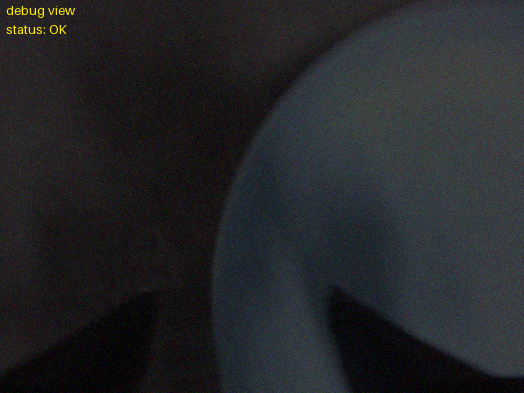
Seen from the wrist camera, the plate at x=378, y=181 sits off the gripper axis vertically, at 0.028 meters up.
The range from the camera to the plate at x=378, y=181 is 0.160 meters.
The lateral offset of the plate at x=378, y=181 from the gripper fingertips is 0.052 meters to the right.
